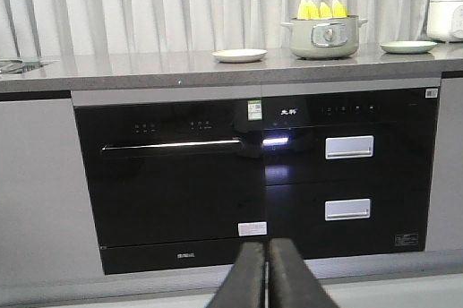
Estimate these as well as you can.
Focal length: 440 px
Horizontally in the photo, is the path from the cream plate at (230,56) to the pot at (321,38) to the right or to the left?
right
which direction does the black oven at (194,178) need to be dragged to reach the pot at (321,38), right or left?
right
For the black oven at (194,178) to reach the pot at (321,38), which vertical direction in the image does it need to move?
up
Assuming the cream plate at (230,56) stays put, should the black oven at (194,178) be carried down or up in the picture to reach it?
up
